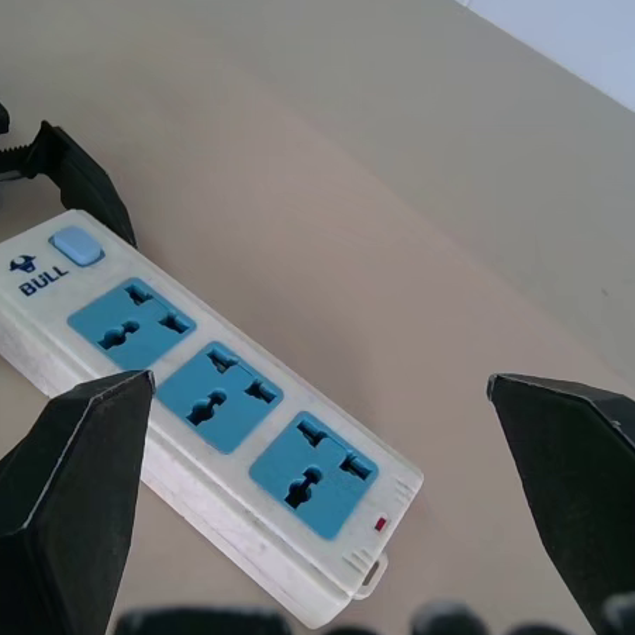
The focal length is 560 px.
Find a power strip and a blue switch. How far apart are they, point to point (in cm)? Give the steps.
Power strip: at (275, 473), depth: about 18.5 cm
Blue switch: at (75, 241), depth: about 21.8 cm
Offset in the image plane: about 11.4 cm
Depth offset = 21.8 - 18.5 = 3.3 cm
Total distance = sqrt(offset in the image plane^2 + depth offset^2) = sqrt(11.4^2 + 3.3^2) = 11.9 cm
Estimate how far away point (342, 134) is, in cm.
39.2
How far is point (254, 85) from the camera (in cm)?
40.0
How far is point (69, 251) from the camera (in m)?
0.214
